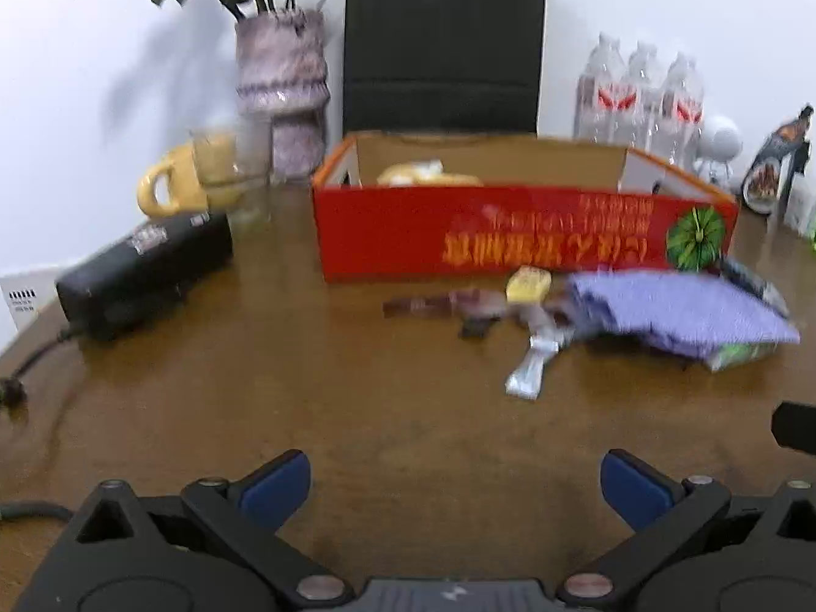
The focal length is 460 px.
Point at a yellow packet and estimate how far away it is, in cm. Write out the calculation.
Location: (529, 283)
Opposite edges: (505, 286), (551, 286)
Size in the image = 551 − 505 = 46 px
Real size ≈ 3.2 cm
Distance = focal length × real size ÷ size in the image = 460 × 3.2 ÷ 46 = 32.0 cm
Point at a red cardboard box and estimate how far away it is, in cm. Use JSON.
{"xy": [521, 233], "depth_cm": 30.6}
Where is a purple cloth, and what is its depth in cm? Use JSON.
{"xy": [681, 310], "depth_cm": 24.3}
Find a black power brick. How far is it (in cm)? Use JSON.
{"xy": [145, 273], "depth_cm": 26.0}
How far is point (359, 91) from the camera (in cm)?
50.8
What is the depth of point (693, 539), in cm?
7.2
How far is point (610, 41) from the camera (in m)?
0.54
